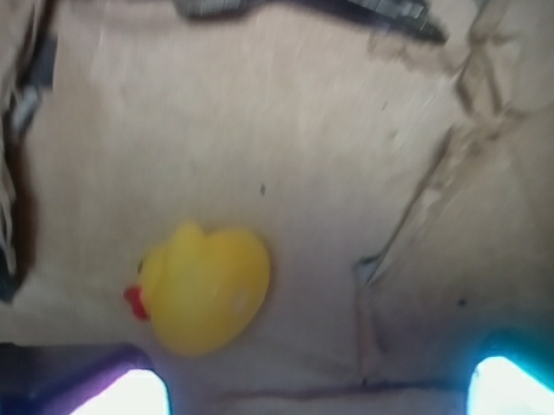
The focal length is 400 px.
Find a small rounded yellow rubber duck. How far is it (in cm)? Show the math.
Position in the image: (203, 286)
Opposite edges: (154, 327), (259, 236)
Apparent size = √((259 − 154)² + (327 − 236)²) = 139 px
Physical size ≈ 3.3 cm
Distance = focal length × physical size / apparent size = 400 × 3.3 / 139 = 9.5 cm
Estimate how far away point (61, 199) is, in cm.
10.4
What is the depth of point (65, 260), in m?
0.11
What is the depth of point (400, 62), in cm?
9.8
